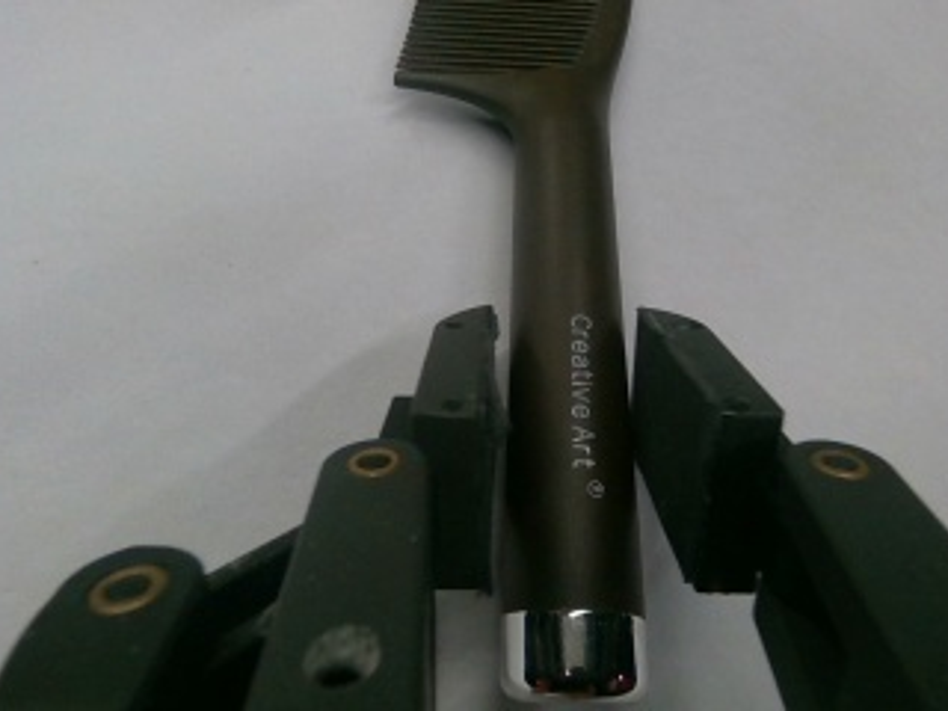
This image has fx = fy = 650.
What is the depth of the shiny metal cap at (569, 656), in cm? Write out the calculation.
True size ~ 1.6 cm
Endpoints: (505, 656), (644, 656)
Size in the image = 644 - 505 = 139 px
Depth = focal length * true size / size in the image = 650 * 1.6 / 139 = 7.5 cm
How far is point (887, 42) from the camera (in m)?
0.175
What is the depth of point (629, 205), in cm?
13.7
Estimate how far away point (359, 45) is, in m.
0.148
